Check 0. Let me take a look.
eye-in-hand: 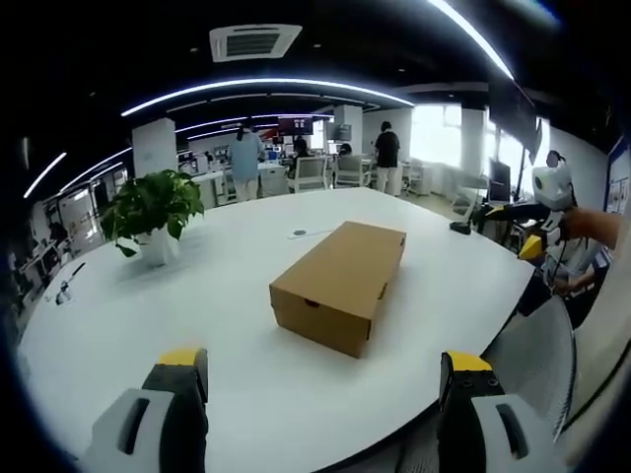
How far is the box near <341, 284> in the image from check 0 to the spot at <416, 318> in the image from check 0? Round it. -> ~18 centimetres.
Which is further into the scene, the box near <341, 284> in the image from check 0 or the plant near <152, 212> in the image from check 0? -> The plant.
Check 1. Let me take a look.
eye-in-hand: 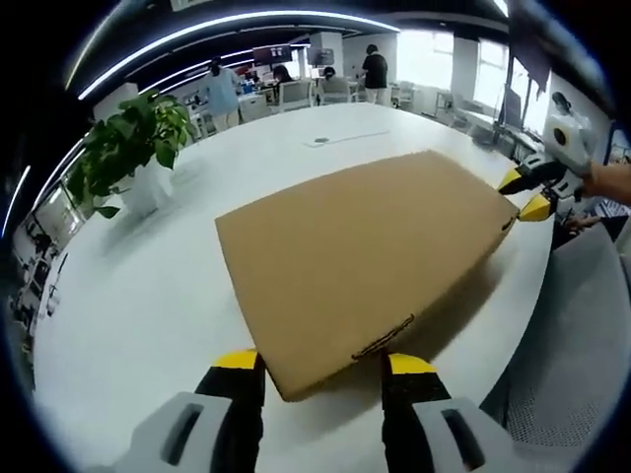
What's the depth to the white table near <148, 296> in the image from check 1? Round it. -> ~22 centimetres.
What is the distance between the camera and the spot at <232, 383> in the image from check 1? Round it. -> ~7 centimetres.
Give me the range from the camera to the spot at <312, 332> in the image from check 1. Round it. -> ~10 centimetres.
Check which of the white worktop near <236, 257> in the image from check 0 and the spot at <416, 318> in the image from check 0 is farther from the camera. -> The white worktop near <236, 257> in the image from check 0.
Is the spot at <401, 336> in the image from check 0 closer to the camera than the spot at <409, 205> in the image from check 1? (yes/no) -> No.
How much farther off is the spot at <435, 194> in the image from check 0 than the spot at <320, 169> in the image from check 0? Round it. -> ~156 centimetres.
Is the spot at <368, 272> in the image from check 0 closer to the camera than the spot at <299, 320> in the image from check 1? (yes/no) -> No.
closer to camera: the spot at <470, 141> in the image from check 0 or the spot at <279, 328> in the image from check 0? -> The spot at <279, 328> in the image from check 0.
